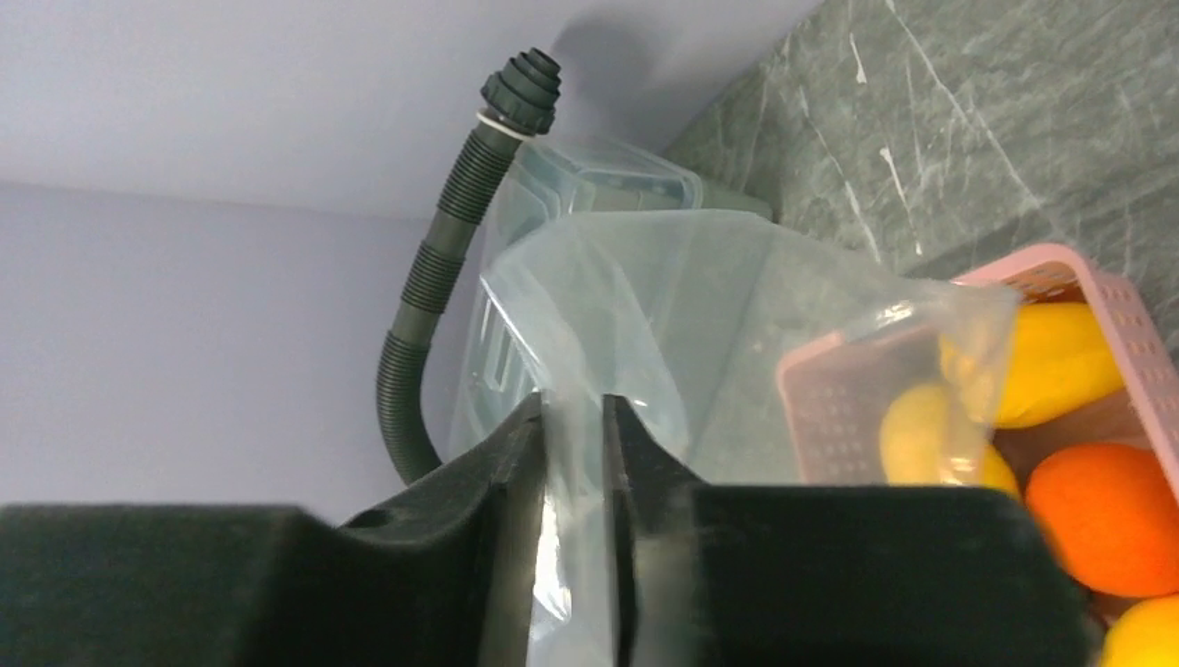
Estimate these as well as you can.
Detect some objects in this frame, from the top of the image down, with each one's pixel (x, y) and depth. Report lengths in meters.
1. dark green corrugated hose: [520, 97]; 0.508 m
2. clear plastic container: [548, 179]; 0.508 m
3. yellow fruit: [1061, 360]; 0.319 m
4. orange fruit: [1110, 512]; 0.291 m

